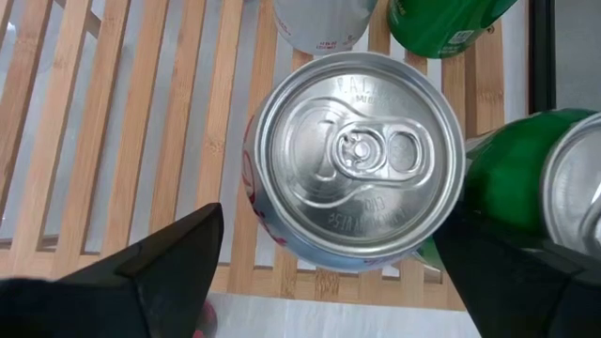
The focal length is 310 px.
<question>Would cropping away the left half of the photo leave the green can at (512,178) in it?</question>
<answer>yes</answer>
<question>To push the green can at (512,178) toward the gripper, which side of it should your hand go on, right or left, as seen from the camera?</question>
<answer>right</answer>
